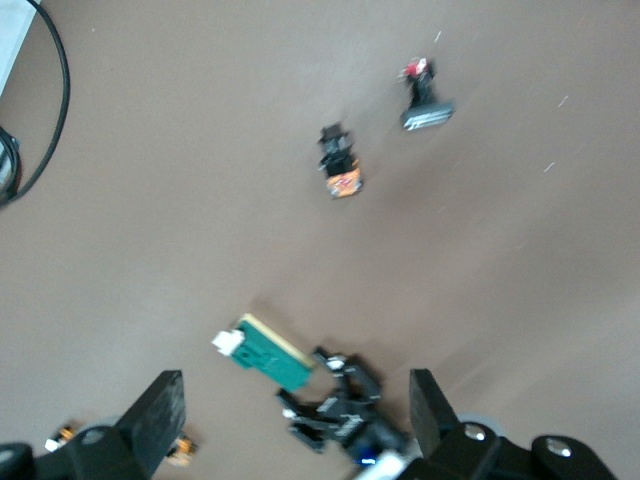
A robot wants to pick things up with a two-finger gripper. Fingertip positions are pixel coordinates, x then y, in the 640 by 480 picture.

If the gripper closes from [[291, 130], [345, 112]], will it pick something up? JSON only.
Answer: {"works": false, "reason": "slips"}

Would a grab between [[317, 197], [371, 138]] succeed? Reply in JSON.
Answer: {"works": true}

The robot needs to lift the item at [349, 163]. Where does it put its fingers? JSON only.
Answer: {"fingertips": [[314, 169], [364, 151]]}

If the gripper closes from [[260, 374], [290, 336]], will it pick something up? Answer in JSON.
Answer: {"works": true}

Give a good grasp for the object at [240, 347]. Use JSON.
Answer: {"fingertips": [[251, 370], [291, 334]]}

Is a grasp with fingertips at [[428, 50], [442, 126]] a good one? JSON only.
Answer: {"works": true}

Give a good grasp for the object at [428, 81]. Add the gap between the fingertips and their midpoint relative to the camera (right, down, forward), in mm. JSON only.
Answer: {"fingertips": [[386, 106], [464, 104]], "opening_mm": 80, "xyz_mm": [107, -141, 401]}

